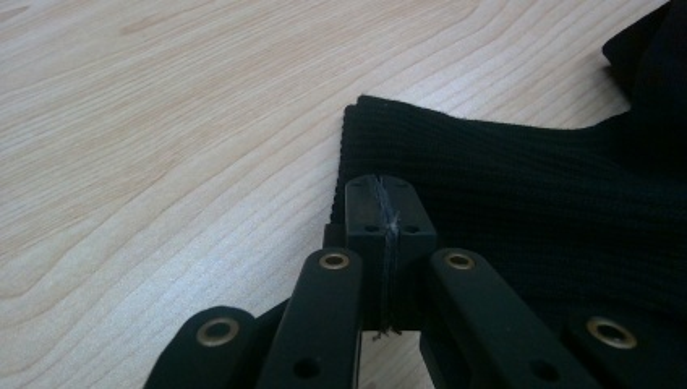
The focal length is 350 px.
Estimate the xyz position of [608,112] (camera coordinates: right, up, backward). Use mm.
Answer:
(104, 32, -137)

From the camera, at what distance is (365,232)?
0.077 meters

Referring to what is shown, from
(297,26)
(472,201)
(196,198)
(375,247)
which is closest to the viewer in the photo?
(375,247)

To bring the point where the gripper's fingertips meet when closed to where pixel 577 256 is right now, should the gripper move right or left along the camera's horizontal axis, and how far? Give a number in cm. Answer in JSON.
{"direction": "right", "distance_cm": 5.5}

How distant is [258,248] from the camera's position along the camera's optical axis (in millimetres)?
122

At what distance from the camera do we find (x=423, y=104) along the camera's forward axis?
0.146 m

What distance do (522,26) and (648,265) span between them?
0.120 m

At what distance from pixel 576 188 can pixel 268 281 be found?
0.098 metres

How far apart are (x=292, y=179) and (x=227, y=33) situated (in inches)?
3.62

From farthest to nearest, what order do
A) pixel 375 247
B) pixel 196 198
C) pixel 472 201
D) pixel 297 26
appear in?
pixel 297 26 > pixel 196 198 > pixel 472 201 > pixel 375 247

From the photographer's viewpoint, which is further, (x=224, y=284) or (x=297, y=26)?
(x=297, y=26)

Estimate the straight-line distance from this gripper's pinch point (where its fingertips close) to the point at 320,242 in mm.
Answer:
21

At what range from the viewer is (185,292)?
11.6cm

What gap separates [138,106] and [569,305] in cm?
17.6

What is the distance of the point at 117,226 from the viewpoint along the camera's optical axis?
0.128 metres

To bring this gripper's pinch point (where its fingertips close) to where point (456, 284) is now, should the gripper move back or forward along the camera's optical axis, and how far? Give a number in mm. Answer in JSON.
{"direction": "back", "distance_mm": 48}

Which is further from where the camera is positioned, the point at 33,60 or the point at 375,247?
the point at 33,60

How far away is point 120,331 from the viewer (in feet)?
0.364

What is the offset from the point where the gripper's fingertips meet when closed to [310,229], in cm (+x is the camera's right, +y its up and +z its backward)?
(-2.1, -0.5, -1.0)

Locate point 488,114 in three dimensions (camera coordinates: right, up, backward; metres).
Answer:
(0.059, 0.033, -0.142)

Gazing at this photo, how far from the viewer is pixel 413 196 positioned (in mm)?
90

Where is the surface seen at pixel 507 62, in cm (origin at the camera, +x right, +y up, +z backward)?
(7.3, 5.9, -15.5)

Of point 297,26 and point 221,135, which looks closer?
point 221,135

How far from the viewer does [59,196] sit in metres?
0.135

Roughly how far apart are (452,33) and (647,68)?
0.077m

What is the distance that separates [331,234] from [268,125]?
0.073 metres

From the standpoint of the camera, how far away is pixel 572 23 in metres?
0.164
